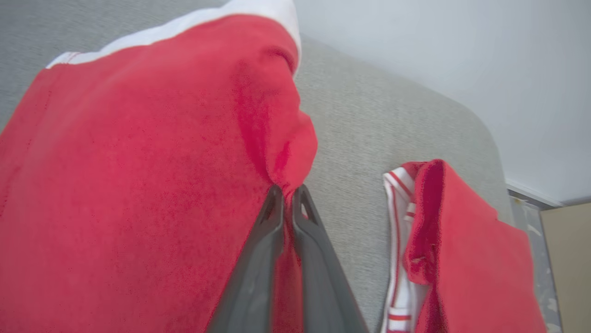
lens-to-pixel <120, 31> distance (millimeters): 179
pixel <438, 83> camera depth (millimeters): 454
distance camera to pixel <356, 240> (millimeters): 188
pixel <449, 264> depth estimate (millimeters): 165
